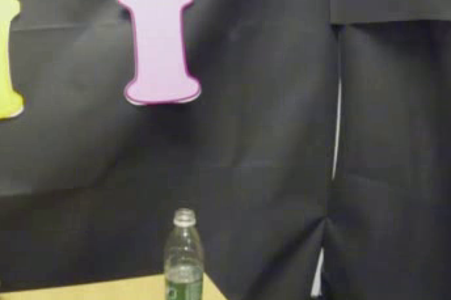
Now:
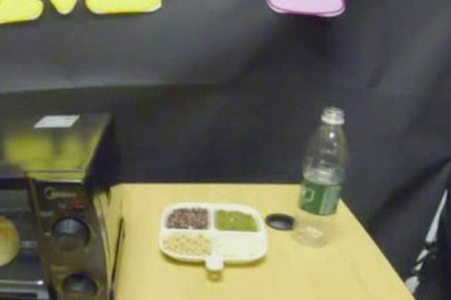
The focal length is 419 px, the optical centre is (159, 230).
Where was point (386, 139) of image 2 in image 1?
[254, 213]
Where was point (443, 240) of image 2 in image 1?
[327, 294]
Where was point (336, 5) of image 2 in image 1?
[192, 90]
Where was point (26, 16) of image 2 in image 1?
out of view
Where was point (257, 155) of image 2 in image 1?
[129, 248]
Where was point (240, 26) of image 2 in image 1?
[100, 124]
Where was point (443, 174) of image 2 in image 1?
[317, 234]
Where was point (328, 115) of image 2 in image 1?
[179, 218]
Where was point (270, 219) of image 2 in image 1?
out of view
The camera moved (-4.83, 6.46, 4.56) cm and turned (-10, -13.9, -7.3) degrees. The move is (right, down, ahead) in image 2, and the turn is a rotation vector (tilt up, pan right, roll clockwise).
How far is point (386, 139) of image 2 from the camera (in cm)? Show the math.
Same point in image 1: (254, 213)
Lens distortion: too large to triangulate
Depth by eye ≈ 83.5 cm
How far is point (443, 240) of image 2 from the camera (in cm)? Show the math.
Same point in image 1: (327, 294)
Lens distortion: too large to triangulate
Depth by eye ≈ 89.2 cm
